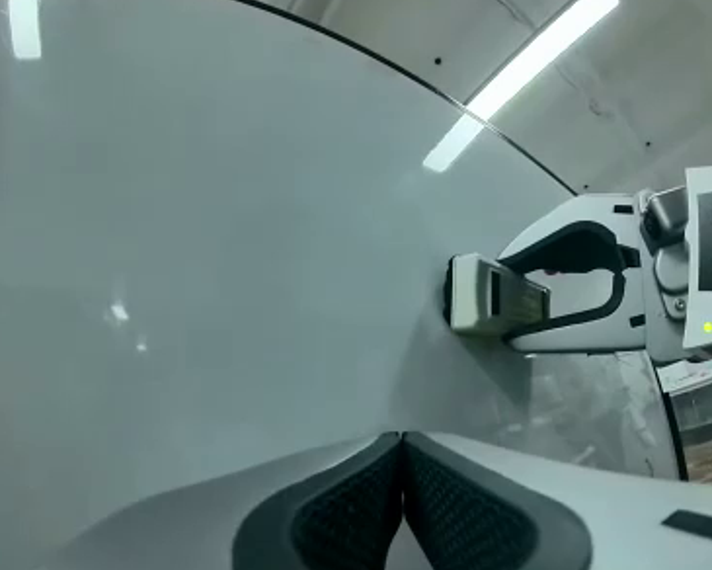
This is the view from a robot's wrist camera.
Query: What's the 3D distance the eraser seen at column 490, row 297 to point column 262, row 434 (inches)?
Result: The distance separating the eraser seen at column 490, row 297 and point column 262, row 434 is roughly 6.5 in.
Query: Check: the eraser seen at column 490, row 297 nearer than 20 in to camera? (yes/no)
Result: Yes.
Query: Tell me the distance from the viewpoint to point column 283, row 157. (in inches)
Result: Along the camera's viewing axis, point column 283, row 157 is 7.8 in out.
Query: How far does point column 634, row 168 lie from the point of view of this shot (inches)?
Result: Measured from the camera, point column 634, row 168 is 90.5 in away.
